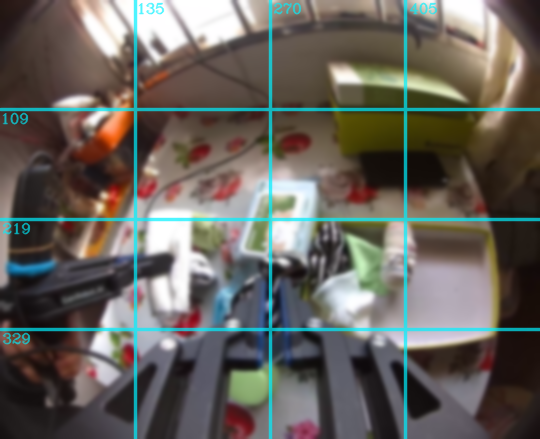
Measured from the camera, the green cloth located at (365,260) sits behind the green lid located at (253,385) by 2.6 in.
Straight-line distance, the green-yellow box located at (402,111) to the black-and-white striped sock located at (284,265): 12.0 in.
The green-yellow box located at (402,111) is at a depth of 9.3 in.
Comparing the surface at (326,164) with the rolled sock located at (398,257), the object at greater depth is the surface at (326,164).
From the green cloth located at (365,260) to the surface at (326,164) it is 7.6 in.
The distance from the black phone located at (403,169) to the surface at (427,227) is 4.9 in.
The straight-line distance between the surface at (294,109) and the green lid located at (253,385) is 21.6 in.
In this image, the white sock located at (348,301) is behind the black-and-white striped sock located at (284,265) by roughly 3.3 in.
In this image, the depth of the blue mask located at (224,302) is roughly 9.5 in.
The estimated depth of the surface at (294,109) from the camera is 17.9 in.
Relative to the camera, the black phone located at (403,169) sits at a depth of 11.4 in.
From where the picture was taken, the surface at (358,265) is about 9.4 in away.
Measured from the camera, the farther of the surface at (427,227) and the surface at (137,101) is the surface at (137,101).
